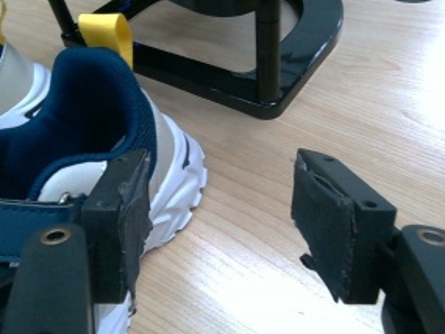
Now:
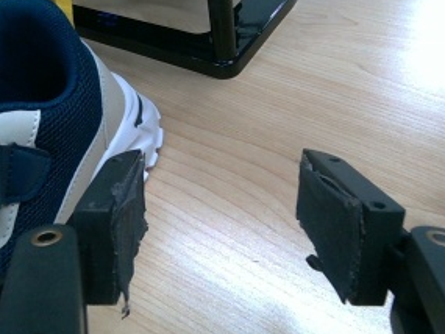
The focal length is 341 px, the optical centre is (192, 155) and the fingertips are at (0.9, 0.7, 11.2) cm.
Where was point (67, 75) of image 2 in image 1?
[129, 125]
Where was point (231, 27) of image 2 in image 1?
[277, 70]
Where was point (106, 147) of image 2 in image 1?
[157, 190]
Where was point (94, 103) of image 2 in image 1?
[151, 151]
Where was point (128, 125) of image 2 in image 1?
[177, 168]
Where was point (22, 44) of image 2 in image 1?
[86, 91]
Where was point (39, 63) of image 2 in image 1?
[100, 108]
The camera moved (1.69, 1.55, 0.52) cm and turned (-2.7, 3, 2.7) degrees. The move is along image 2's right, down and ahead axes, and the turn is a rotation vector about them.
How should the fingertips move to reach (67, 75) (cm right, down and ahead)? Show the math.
In image 1: (129, 125)
Lens distortion: small
Corrected for the turn = (129, 125) rotated by (2.7, -3, -2.7) degrees = (108, 112)
Shift in x = 108 - 67 = 41 px
Pixels from centre = 108 - 192 = -84 px
Depth = (focal length * move right - pixels from centre * move ahead) / shift = (341 * 1.69 - (-84) * 0.52) / 41 = (576.29 - (-43.68)) / 41 = 619.97 / 41 = 15.1 cm
Right of the camera = (x - centre x) * depth / focal length = (67 - 192) * 15.1 / 341 = -5.5 cm
Down from the camera = (y - centre y) * depth / focal length = (75 - 155) * 15.1 / 341 = -3.5 cm
Offset = (right, down, depth) - fingertips = (-5.5, -3.5, 15.1) - (0.9, 0.7, 11.2) = (-6.4, -4.2, 3.9) cm
Between the fingers? no
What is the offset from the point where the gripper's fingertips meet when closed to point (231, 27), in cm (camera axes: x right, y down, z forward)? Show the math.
In image 1: (277, 70)
Lens distortion: small
Corrected for the turn = (277, 70) rotated by (2.7, -3, -2.7) degrees = (255, 50)
Shift in x = 255 - 231 = 24 px
Pixels from centre = 255 - 192 = 63 px
Depth = (focal length * move right - pixels from centre * move ahead) / shift = (341 * 1.69 - 63 * 0.52) / 24 = (576.29 - 32.76) / 24 = 543.53 / 24 = 22.6 cm
Right of the camera = (x - centre x) * depth / focal length = (231 - 192) * 22.6 / 341 = 2.6 cm
Down from the camera = (y - centre y) * depth / focal length = (27 - 155) * 22.6 / 341 = -8.5 cm
Offset = (right, down, depth) - fingertips = (2.6, -8.5, 22.6) - (0.9, 0.7, 11.2) = (1.7, -9.2, 11.4) cm
Between the fingers? no
